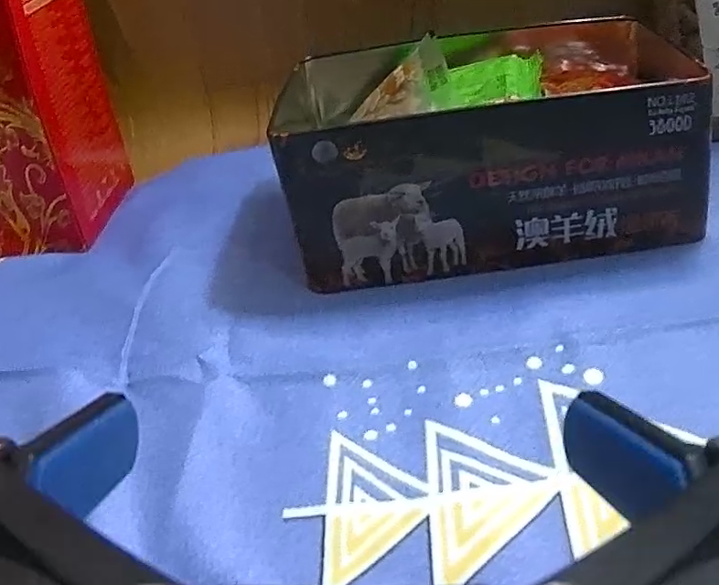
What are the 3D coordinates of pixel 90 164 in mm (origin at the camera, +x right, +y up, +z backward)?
(-180, 83, -424)

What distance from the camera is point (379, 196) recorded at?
0.302m

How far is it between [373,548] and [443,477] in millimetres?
36

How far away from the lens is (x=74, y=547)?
69mm

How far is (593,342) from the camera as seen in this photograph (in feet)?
0.873

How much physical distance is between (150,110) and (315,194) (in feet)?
0.823

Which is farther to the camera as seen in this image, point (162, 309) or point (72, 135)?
point (72, 135)

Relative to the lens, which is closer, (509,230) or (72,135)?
(509,230)

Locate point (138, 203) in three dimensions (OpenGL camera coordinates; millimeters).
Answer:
(-150, 59, -442)

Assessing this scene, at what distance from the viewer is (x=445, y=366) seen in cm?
27.4

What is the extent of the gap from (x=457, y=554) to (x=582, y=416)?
9.4cm

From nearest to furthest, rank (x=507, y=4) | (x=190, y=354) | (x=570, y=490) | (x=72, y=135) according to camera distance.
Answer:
(x=570, y=490), (x=190, y=354), (x=72, y=135), (x=507, y=4)

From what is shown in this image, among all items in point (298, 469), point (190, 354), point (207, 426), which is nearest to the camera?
point (298, 469)

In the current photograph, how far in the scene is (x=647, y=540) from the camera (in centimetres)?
7.1

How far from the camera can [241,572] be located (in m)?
0.215

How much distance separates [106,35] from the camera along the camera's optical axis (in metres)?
0.456

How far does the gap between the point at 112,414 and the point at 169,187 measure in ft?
1.142

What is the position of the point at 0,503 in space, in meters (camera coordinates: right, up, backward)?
(-0.046, -0.028, -0.077)

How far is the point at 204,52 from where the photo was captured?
46.7 cm

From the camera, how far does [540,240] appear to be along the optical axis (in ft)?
1.025

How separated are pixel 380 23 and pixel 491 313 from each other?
0.260 metres

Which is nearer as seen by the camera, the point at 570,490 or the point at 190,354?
the point at 570,490

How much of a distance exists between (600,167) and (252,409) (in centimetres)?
18.4
